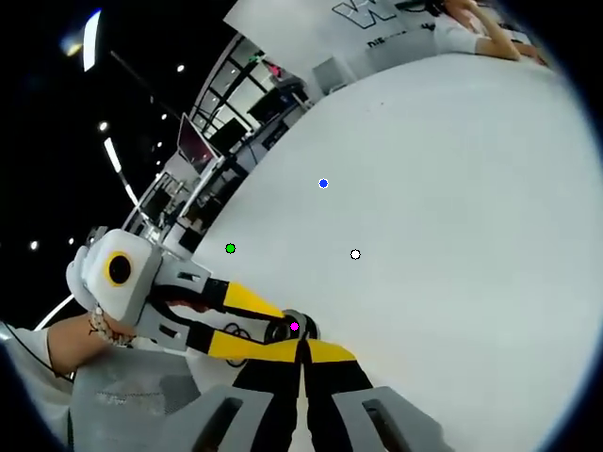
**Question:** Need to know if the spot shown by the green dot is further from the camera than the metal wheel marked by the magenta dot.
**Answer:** Yes

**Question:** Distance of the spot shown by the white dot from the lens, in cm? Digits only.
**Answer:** 15.9

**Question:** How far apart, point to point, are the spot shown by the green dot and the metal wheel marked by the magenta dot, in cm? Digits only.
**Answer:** 25.6

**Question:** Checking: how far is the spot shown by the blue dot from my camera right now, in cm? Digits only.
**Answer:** 26.6

